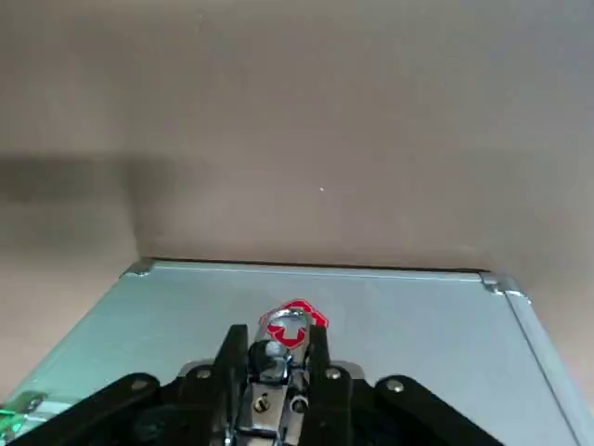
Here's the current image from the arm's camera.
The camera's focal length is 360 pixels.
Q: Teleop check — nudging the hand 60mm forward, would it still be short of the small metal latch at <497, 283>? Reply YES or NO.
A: NO
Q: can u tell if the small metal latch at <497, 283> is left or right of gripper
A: right
